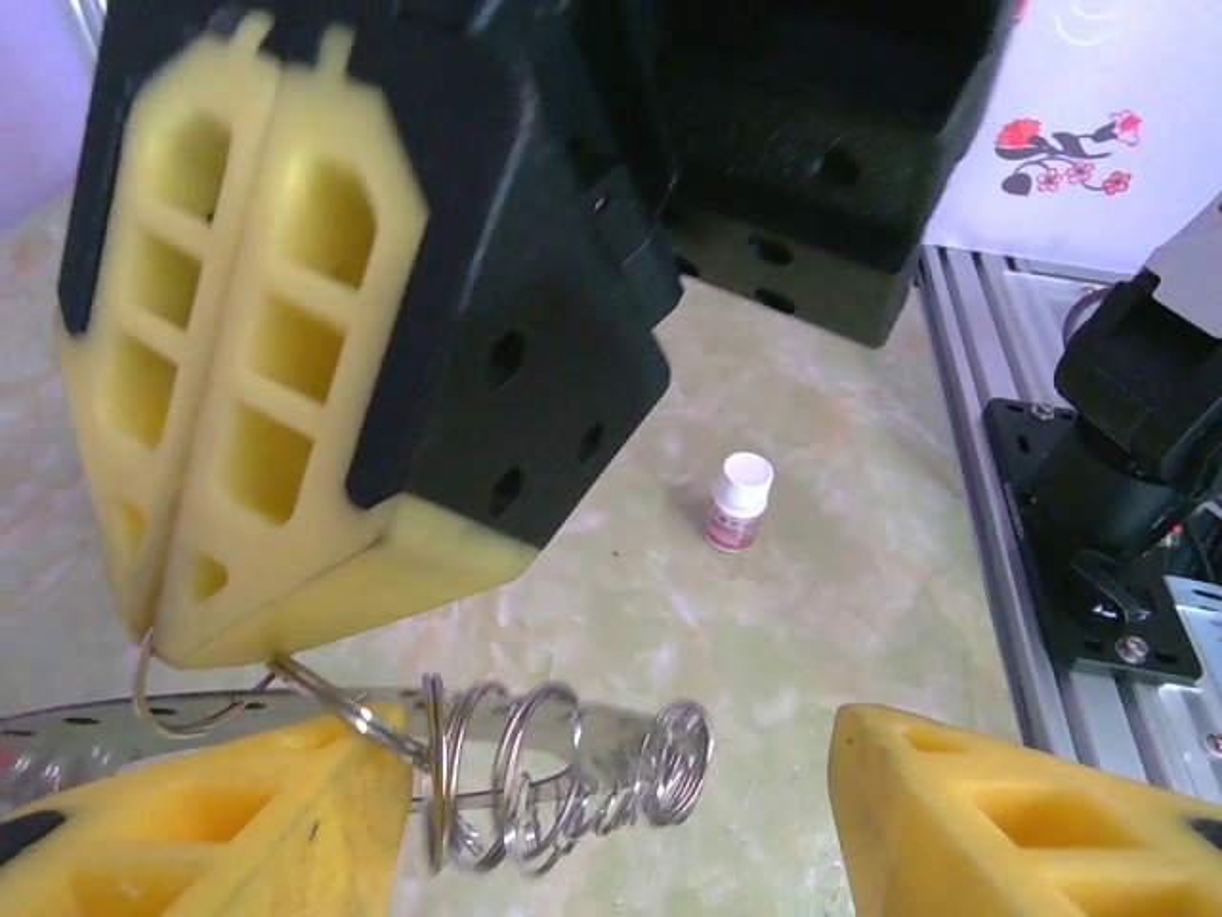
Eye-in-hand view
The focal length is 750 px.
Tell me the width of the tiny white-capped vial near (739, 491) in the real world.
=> 27 mm
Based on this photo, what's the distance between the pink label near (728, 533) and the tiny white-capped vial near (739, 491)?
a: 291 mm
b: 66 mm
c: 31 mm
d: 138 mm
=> c
